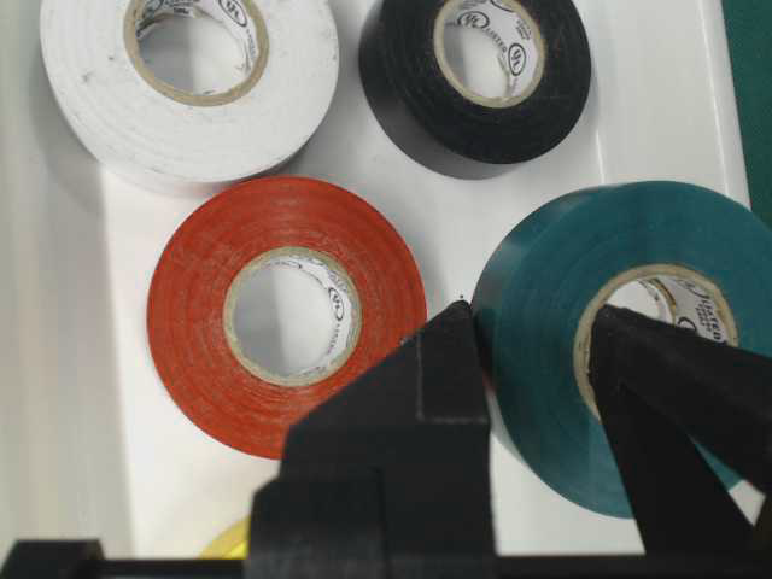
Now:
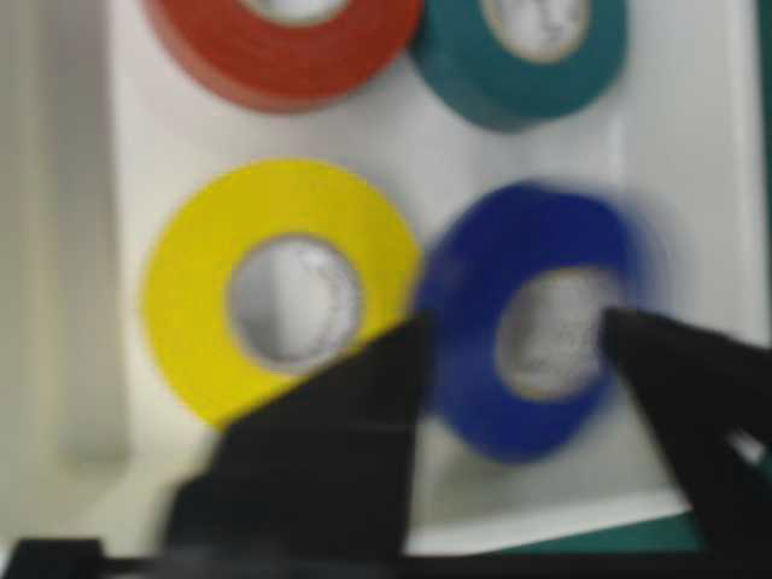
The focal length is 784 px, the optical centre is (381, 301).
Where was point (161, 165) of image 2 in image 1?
[178, 516]
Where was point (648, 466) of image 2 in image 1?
out of view
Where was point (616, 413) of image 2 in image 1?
out of view
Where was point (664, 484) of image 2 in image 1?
out of view
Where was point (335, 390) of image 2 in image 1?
on the gripper
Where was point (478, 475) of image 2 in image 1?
out of view
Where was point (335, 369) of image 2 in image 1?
on the gripper
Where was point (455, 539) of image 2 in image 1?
out of view
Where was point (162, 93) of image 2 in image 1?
[175, 444]
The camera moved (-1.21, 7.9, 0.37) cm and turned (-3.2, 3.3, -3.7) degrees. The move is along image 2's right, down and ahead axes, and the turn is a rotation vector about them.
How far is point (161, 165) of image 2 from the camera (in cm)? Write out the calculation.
Match in image 1: (178, 516)
Lens distortion: small
With the camera's turn undone = (178, 516) rotated by (3.2, -3.3, 3.7) degrees = (120, 458)
Parallax in y = 458 − 165 = 293 px
Pixels from centre = 458 − 301 = 157 px
Depth = (focal length × move down − pixels from centre × move ahead) / parallax = (784 × 7.9 − 157 × 0.37) / 293 = (6193.6 − 58.09) / 293 = 6135.51 / 293 = 20.9 cm
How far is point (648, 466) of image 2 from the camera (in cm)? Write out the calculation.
Match in image 1: out of view, so can't triangulate
Depth by eye ≈ 23.8 cm
